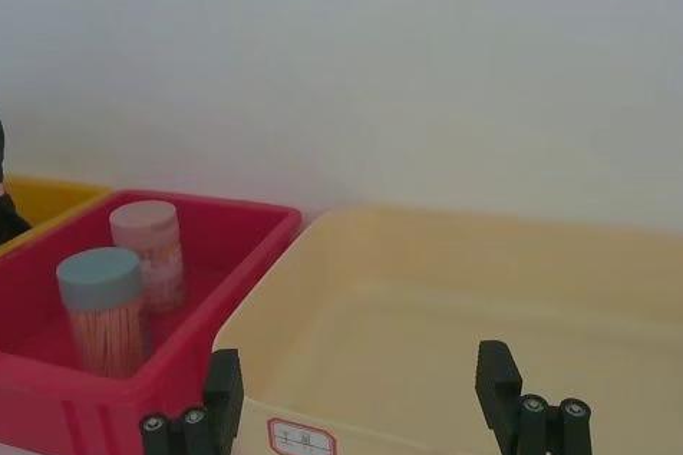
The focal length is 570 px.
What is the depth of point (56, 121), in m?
0.515
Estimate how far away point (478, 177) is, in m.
0.432
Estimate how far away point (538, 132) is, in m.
0.407
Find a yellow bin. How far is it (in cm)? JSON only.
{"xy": [45, 203], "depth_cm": 52.6}
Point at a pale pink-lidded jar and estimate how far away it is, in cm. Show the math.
Location: (144, 226)
Edges: (140, 201), (159, 311)
Apparent span = sqrt((159 - 140)**2 + (311 - 201)**2) = 112 px
Real span ~ 8.7 cm
Depth = focal length * real span / apparent span = 570 * 8.7 / 112 = 44.3 cm
